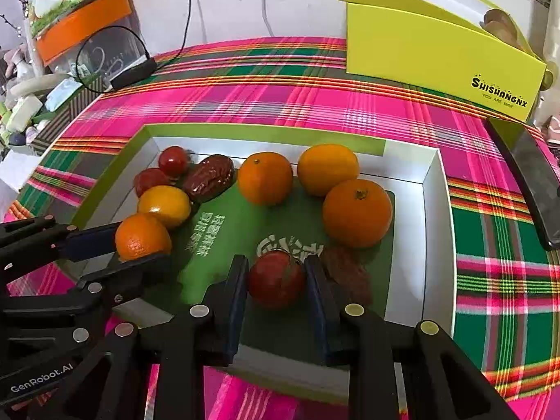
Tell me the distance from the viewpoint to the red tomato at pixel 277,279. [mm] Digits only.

106

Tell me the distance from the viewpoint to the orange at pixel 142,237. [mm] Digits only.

130

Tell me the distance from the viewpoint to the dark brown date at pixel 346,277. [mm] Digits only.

114

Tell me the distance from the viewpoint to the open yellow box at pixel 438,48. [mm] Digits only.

201

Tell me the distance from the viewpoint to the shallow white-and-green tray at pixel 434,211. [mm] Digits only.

131

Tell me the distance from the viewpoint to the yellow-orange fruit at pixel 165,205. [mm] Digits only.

152

